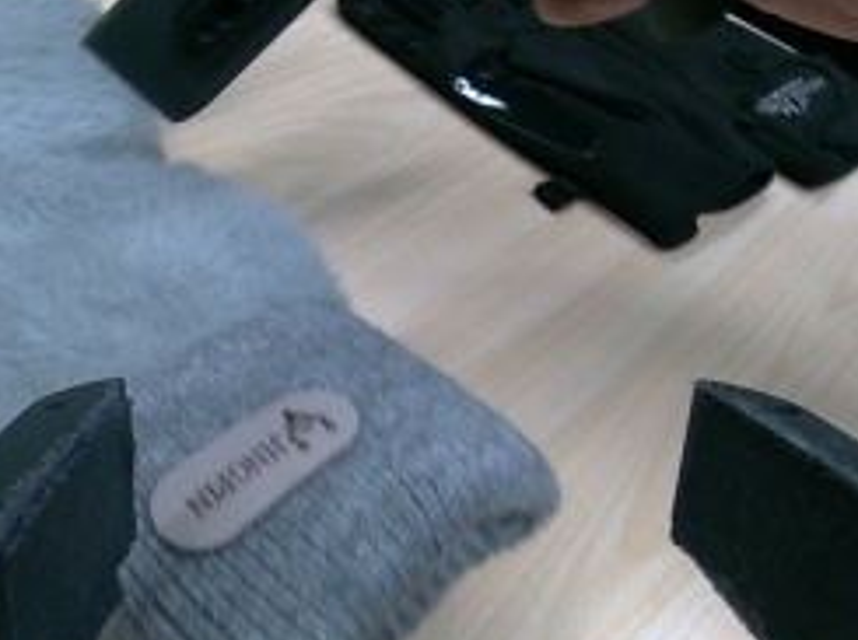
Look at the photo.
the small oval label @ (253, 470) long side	1.4 inches
